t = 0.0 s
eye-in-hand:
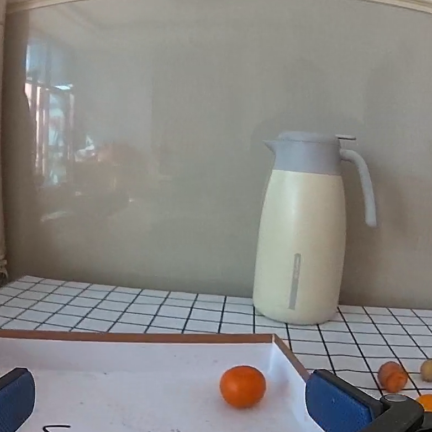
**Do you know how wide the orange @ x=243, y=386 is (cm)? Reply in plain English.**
That'd be about 4.2 centimetres.

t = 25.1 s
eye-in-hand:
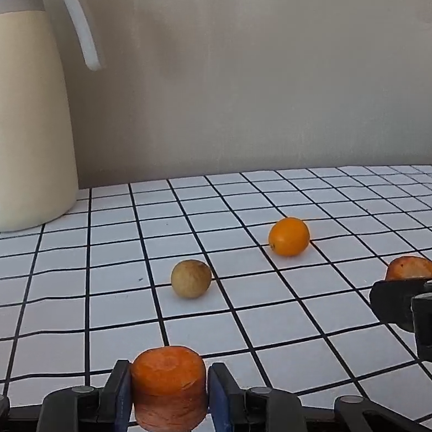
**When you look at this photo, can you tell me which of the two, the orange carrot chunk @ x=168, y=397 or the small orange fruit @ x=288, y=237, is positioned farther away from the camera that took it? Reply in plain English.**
My answer is the small orange fruit.

